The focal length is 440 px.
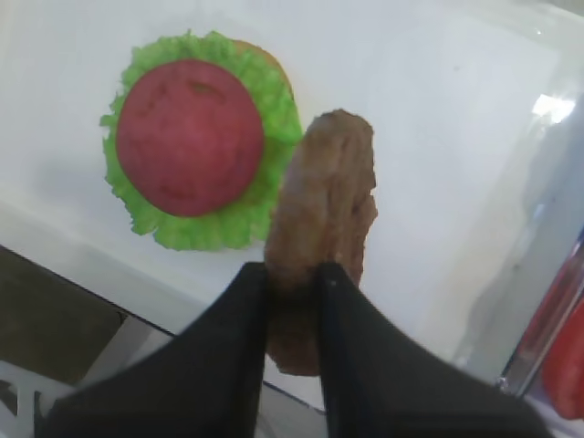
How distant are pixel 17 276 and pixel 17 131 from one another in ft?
3.385

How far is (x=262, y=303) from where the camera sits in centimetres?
10.2

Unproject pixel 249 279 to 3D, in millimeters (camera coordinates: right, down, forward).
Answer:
(-11, 17, 104)

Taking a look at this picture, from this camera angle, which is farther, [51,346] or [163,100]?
[51,346]

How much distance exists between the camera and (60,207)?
0.950ft

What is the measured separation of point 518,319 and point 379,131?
12.3cm

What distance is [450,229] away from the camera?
0.250m

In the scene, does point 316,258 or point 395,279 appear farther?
point 395,279

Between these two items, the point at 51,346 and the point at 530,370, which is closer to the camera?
the point at 530,370

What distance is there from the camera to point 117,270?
11.30 inches

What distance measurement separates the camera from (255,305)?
0.093 meters

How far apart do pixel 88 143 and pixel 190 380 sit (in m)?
0.255

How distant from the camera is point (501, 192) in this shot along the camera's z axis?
9.57 inches

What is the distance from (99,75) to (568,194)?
27.5cm

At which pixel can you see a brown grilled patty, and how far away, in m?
[322,220], 0.116 m

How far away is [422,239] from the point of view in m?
0.253

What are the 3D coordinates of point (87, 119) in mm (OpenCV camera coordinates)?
(-129, -54, 280)

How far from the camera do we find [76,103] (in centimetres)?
28.0
